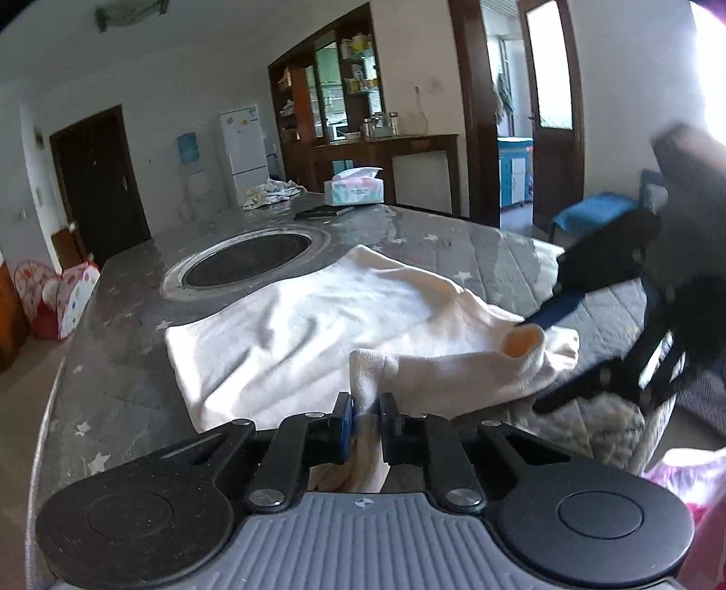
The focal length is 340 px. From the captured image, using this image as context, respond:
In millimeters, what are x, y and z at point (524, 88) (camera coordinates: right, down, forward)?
(1768, -2556, 2790)

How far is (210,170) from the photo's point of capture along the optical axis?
3739mm

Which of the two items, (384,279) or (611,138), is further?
(611,138)

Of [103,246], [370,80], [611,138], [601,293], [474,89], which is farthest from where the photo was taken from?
[103,246]

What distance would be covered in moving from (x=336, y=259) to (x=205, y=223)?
0.653m

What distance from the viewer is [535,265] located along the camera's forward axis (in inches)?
15.30

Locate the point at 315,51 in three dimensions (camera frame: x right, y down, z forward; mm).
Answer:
(-604, -3216, 3092)

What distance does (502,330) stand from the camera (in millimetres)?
248

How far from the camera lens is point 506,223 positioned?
259.5cm

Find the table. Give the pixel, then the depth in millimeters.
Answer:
[118,372], 301 millimeters

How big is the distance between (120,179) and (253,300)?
14.551ft

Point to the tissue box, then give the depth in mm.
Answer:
[354,189], 710 mm

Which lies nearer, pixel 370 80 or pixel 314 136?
pixel 370 80

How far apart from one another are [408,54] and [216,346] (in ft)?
8.827

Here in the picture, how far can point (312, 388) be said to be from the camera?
0.793ft

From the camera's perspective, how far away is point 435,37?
5.673 ft

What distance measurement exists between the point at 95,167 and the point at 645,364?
192.38 inches

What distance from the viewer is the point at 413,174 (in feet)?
8.561

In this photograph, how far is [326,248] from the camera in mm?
530
